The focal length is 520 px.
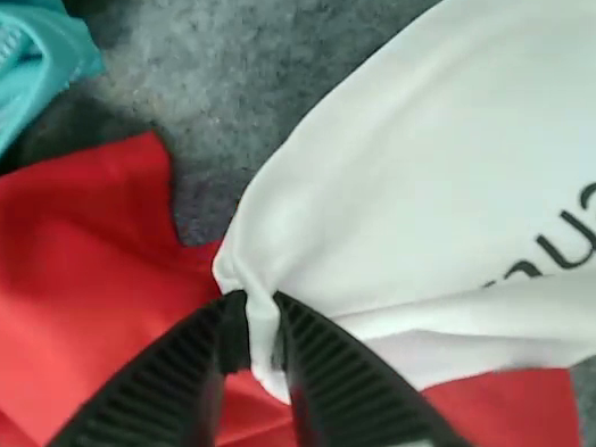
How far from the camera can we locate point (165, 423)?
0.284 ft

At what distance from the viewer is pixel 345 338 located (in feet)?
0.367

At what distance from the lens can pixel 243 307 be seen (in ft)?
0.411

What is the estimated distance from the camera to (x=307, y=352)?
11.0 cm

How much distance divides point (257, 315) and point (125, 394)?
0.041 metres

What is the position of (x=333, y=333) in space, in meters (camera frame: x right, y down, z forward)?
(0.008, 0.024, 0.114)

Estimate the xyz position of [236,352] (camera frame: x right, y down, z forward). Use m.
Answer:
(-0.014, 0.030, 0.120)

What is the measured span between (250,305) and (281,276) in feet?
0.043

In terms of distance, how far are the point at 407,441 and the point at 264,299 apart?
0.181 feet

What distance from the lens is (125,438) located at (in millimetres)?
83

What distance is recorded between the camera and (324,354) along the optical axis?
10.8 centimetres

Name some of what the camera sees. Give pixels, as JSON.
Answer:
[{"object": "white shirt", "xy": [436, 172]}]

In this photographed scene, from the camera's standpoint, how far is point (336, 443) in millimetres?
85

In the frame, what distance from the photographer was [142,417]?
0.087 m
